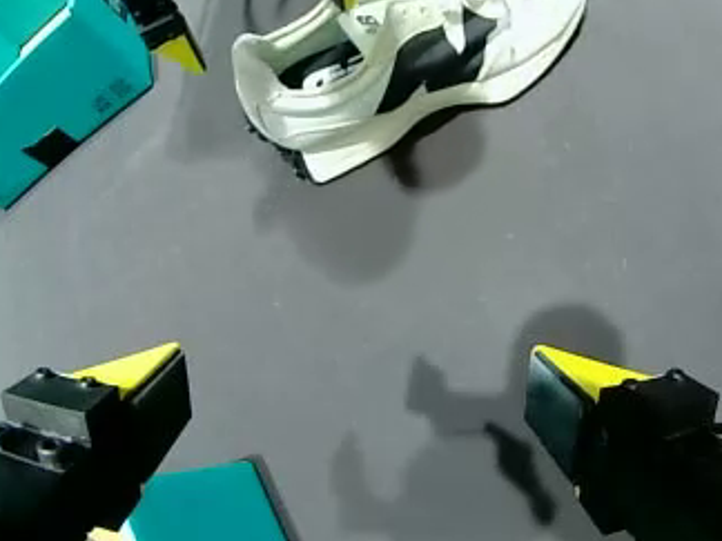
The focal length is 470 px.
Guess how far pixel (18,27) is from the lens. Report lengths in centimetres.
58.5
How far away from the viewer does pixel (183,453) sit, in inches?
13.8
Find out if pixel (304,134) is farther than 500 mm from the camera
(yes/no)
No
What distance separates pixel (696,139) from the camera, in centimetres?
27.8
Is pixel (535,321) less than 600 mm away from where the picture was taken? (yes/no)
Yes
